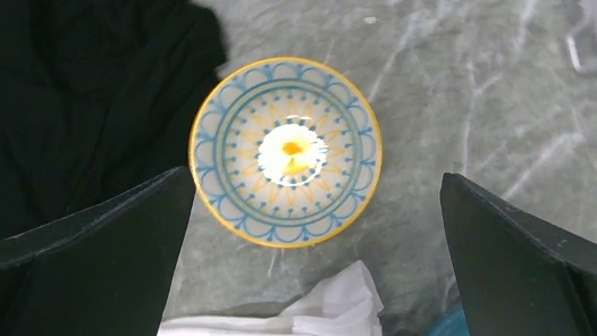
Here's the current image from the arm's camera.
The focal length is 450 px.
Which half of the photo should I crop off to remove the part of the black patch like dark cloth @ (97,59), right or left? Answer: left
If the black patch like dark cloth @ (97,59) were pushed directly toward the centre of the photo, which way would it move in the image, right or left? Answer: right
